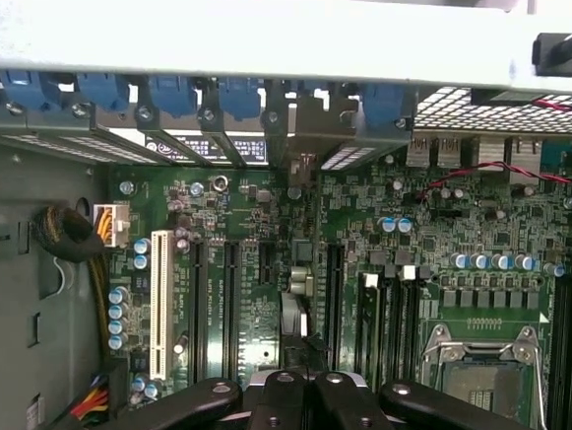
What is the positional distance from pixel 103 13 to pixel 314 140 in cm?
6.9

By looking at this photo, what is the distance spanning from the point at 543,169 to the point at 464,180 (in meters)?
0.050

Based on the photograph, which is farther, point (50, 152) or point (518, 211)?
point (518, 211)

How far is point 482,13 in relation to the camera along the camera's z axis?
0.084 m

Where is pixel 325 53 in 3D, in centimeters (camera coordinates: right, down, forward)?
(0.8, -3.4, 8.3)

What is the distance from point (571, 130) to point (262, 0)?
7.40 inches

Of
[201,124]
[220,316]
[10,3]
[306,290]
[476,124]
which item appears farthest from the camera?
[220,316]

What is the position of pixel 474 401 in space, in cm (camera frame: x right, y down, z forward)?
(11.7, 11.6, 23.7)

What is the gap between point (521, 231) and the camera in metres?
0.237

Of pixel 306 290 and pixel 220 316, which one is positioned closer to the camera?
pixel 306 290

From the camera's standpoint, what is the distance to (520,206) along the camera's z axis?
0.237 m

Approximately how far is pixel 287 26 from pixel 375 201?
16.4cm

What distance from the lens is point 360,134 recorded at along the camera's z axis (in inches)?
4.85

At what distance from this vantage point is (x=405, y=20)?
0.083 metres

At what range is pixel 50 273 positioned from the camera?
18.4 centimetres

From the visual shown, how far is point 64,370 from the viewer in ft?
0.646

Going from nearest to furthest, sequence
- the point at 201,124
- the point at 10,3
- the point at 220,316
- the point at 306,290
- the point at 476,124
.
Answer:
the point at 10,3
the point at 201,124
the point at 306,290
the point at 476,124
the point at 220,316

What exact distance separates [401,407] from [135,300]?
18.1cm

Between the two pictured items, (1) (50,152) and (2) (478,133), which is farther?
(2) (478,133)

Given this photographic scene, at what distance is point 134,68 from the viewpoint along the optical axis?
82mm

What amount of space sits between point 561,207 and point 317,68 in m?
0.227

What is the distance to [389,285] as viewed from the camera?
0.221 m

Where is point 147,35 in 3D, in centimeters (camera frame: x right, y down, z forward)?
(-2.9, -3.8, 8.1)
